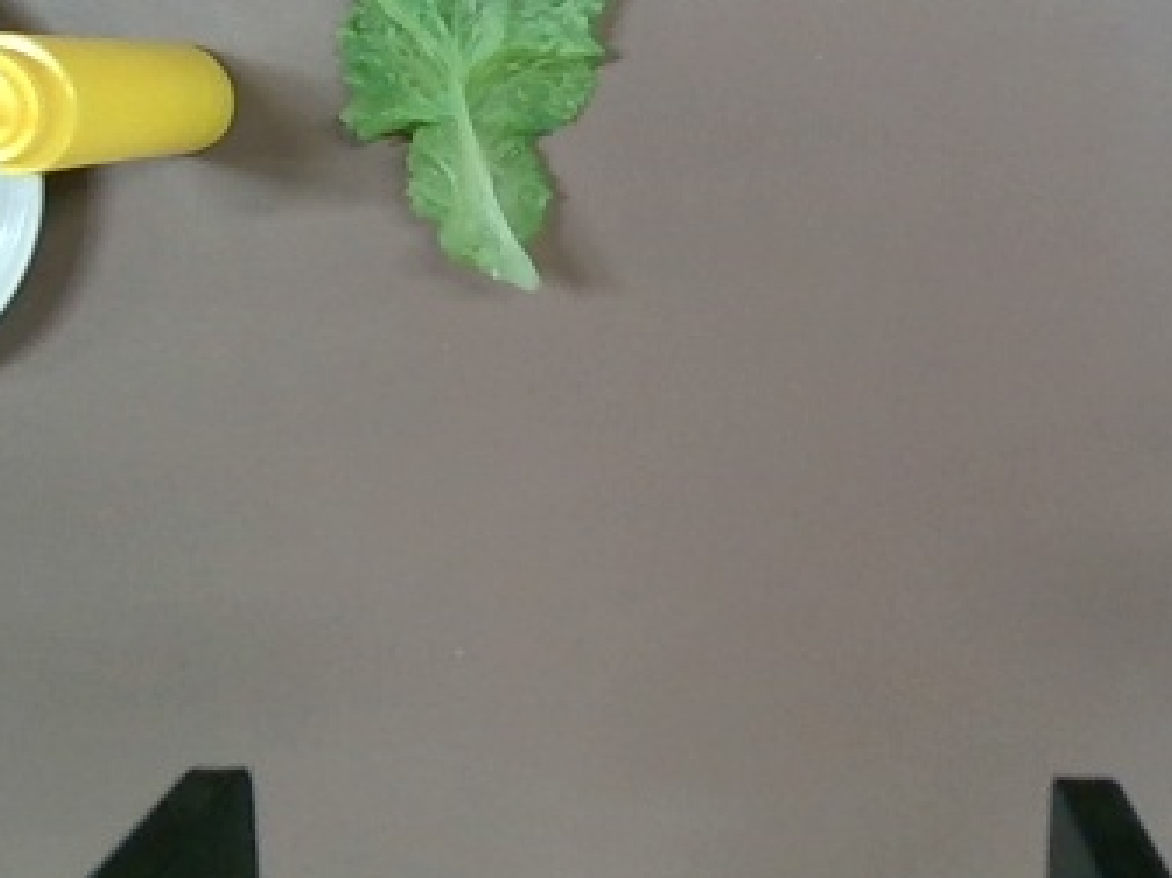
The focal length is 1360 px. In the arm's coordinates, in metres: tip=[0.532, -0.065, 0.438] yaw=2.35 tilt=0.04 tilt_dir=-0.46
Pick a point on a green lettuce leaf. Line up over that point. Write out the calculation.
Green lettuce leaf: pixel (470, 40)
Spot straight below the gripper: (758, 324)
Error right in the picture ≈ -0.118 m
Error up in the picture ≈ 0.124 m
Picture right, in the arm's axes = (cos(yaw), sin(yaw)) = (cos(2.35), sin(2.35)) = (-0.703, 0.711)
Picture up, in the arm's axes = (-sin(yaw), cos(yaw)) = (-0.711, -0.703)
Move = error right · picture right + error up · picture up = -0.118 · (-0.703, 0.711) + 0.124 · (-0.711, -0.703) = (-0.005, -0.171) m
Goal = tip + move = (0.532, -0.065) + (-0.005, -0.171) = (0.527, -0.236) m
Distance to move = √((-0.005)² + (-0.171)²) = 0.171 m
Lined up already (within 0.02 m)? 0.171 ≥ 0.02, so no
